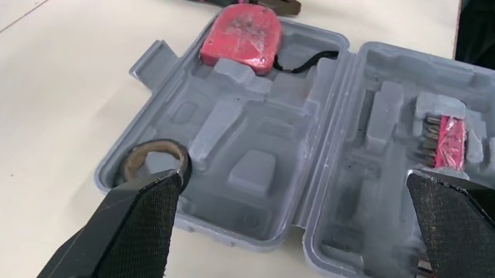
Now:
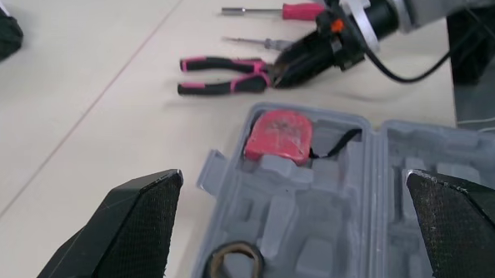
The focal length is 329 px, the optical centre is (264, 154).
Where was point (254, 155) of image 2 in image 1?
[210, 59]
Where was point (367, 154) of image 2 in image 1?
[339, 71]
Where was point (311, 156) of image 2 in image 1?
[275, 66]
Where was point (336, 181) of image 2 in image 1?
[297, 97]
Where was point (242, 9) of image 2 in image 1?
out of view
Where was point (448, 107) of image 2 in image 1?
[447, 45]
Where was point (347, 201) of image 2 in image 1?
[305, 119]
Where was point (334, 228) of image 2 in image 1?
[284, 144]
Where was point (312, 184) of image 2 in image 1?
[269, 96]
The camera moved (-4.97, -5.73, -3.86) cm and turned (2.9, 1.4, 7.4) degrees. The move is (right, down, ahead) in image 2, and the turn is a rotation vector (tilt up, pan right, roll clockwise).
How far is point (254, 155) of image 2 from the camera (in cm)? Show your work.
Match in image 1: (210, 59)
Lens distortion: small
Corrected for the turn = (210, 59) rotated by (-2.9, -1.4, -7.4) degrees = (192, 85)
Parallax in y = 85 - 155 = -70 px
Pixels from centre = 85 - 154 = -69 px
Depth = (focal length * move down - pixels from centre * move ahead) / parallax = (329 * (-5.73) - (-69) * (-3.86)) / (-70) = (-1885.17 - 266.34) / (-70) = -2151.51 / (-70) = 30.7 cm
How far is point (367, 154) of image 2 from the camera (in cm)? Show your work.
Match in image 1: (339, 71)
Lens distortion: small
Corrected for the turn = (339, 71) rotated by (-2.9, -1.4, -7.4) degrees = (320, 81)
Parallax in y = 81 - 154 = -73 px
Pixels from centre = 81 - 154 = -73 px
Depth = (focal length * move down - pixels from centre * move ahead) / parallax = (329 * (-5.73) - (-73) * (-3.86)) / (-73) = (-1885.17 - 281.78) / (-73) = -2166.95 / (-73) = 29.7 cm
